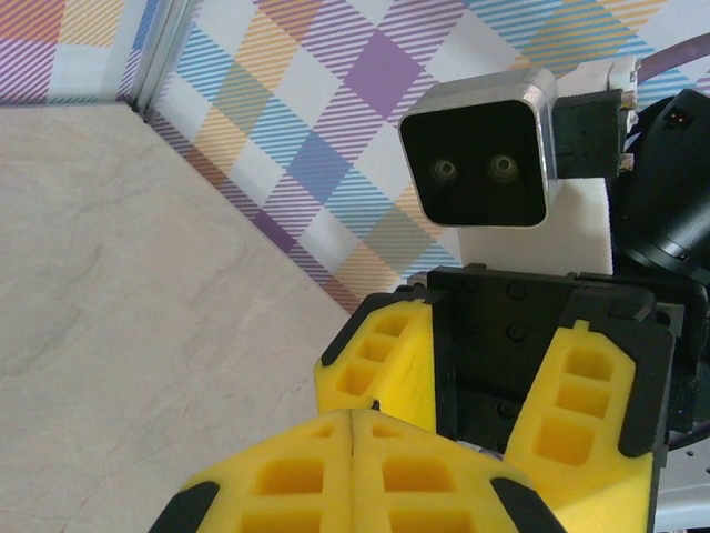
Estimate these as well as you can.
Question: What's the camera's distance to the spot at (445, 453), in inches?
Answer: 2.8 in

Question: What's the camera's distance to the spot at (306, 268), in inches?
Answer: 31.1 in

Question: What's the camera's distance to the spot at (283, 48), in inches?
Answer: 26.3 in

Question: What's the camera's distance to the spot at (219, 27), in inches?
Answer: 27.5 in

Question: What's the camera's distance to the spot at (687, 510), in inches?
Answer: 13.6 in

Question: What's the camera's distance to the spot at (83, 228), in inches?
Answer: 20.2 in

